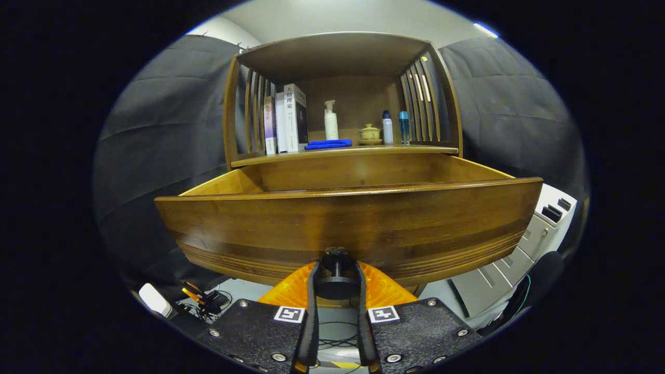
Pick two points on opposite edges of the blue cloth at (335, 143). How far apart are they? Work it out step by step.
Physical span ~ 14.5 cm
Edges: (306, 146), (352, 142)
Span in the image = sqrt((352 - 306)**2 + (146 - 142)**2) = 46 px
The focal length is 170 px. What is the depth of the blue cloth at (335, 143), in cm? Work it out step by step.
Depth = focal length * physical span / span in the image = 170 * 14.5 / 46 = 53.6 cm
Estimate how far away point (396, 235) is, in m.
0.138
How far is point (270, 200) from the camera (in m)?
0.132
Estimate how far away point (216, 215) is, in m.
0.144
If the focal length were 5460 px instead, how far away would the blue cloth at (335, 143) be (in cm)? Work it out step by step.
Depth = focal length * physical span / span in the image = 5460 * 14.5 / 46 = 1721.1 cm
